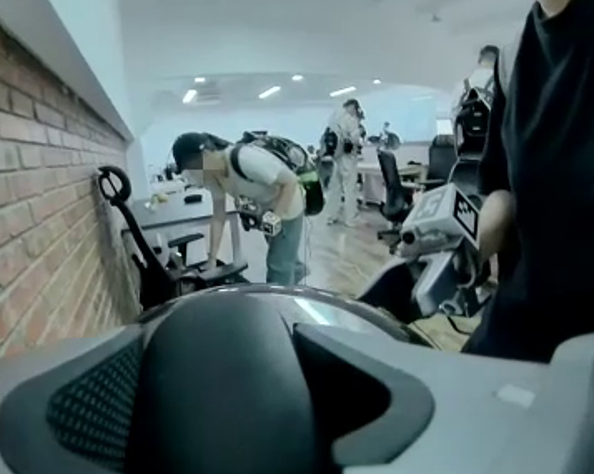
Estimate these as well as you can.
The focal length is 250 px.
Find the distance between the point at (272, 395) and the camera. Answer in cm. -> 8.5 cm
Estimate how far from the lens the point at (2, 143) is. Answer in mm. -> 213 mm
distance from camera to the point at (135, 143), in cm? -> 234.4 cm
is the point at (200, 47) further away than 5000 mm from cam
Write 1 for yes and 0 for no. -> 0
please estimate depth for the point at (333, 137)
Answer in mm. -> 3646 mm
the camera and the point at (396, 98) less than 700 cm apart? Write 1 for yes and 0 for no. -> 1
